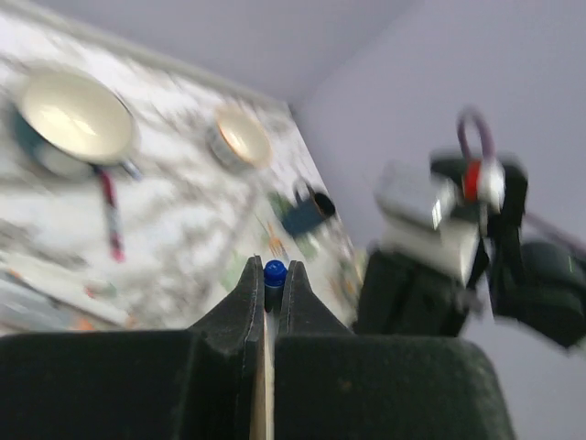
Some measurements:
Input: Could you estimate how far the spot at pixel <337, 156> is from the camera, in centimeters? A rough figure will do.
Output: About 87 centimeters.
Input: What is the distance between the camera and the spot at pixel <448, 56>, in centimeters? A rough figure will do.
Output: About 71 centimeters.
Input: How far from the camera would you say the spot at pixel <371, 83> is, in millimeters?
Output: About 816 millimeters.
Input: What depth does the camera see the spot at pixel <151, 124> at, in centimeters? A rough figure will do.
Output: About 52 centimeters.
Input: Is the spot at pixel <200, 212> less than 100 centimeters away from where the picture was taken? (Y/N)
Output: Y.
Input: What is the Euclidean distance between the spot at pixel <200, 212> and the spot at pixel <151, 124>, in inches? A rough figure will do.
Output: About 6 inches.
